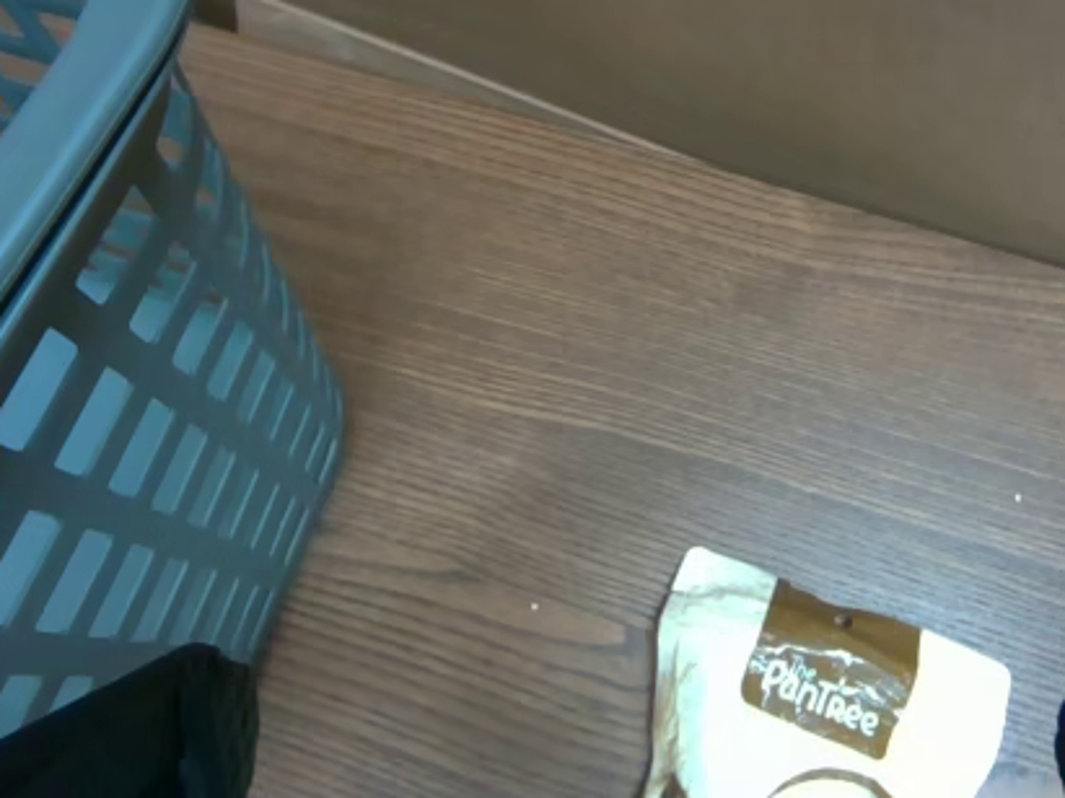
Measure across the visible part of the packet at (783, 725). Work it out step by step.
Physical size: about 14.8 cm
Endpoints: (656, 704), (993, 761)
Size in pixels = sqrt((993 - 656)^2 + (761 - 704)^2) = 342 px
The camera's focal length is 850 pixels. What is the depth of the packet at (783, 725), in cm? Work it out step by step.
Depth = focal length * physical size / size in pixels = 850 * 14.8 / 342 = 36.8 cm
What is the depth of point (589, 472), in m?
0.42
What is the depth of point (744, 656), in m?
0.37
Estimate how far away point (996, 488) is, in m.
0.42
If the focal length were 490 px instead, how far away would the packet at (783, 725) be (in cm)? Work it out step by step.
Depth = focal length * physical size / size in pixels = 490 * 14.8 / 342 = 21.2 cm
